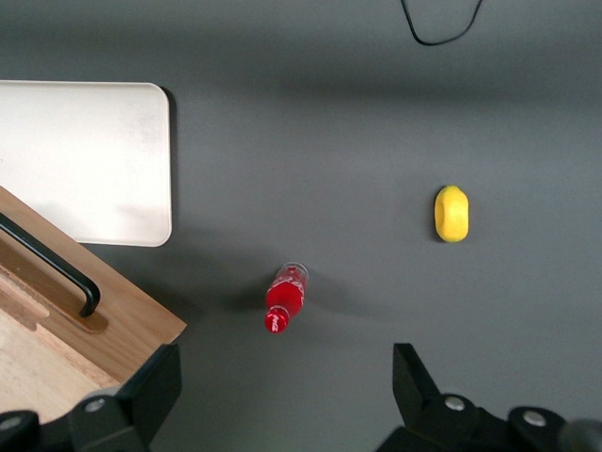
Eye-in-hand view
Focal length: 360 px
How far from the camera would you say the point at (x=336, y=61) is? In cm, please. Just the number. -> 55.9
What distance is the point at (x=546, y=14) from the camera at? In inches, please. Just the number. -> 20.7
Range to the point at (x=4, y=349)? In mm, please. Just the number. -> 339
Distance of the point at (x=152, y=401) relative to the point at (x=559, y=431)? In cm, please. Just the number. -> 11.4
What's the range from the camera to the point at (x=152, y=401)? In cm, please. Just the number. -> 11.7
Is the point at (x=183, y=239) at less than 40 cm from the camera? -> no
